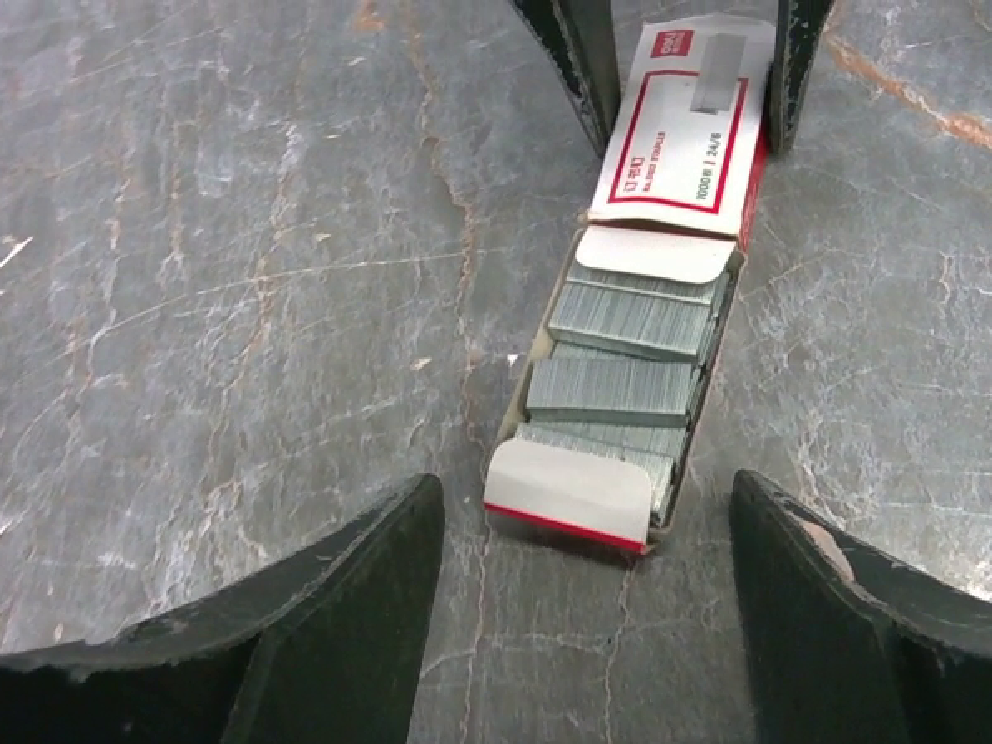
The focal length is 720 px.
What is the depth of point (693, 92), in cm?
17.9
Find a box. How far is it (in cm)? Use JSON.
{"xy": [663, 231], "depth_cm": 16.7}
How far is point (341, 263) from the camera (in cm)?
20.3
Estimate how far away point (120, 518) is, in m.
0.18
